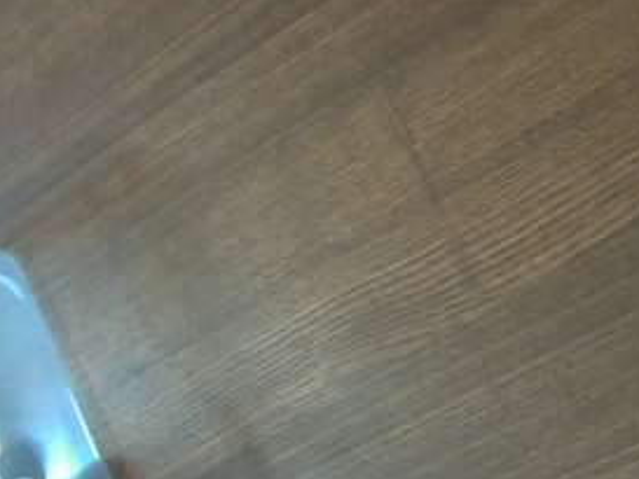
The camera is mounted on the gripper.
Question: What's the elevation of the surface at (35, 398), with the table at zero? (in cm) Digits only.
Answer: 0.0

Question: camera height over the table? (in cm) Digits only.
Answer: 29.3

